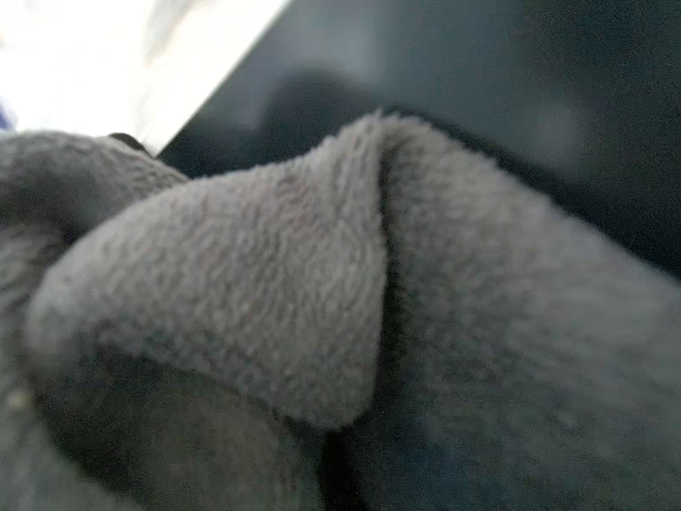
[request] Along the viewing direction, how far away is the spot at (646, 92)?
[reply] 4.6cm
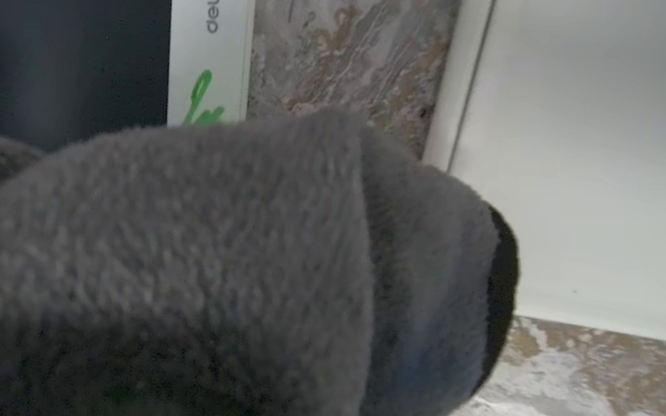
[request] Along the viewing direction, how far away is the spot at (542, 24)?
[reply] 16.6cm
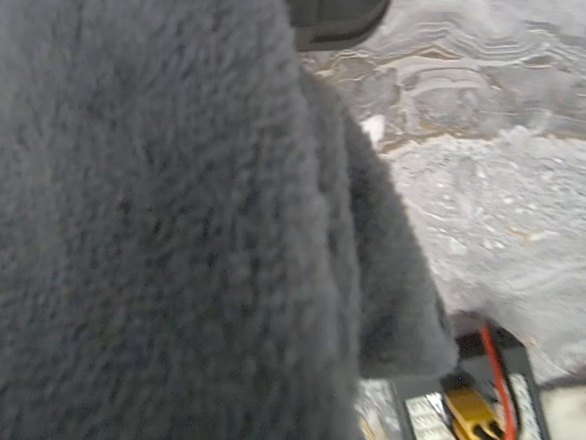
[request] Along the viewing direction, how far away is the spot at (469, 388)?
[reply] 24.9cm
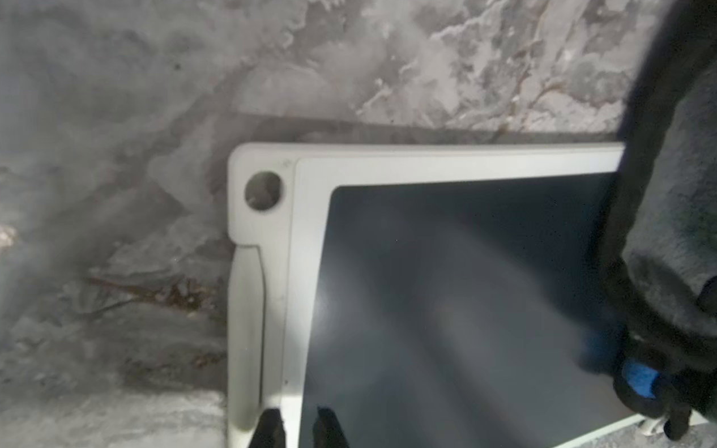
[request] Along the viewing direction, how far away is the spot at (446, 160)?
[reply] 9.5cm
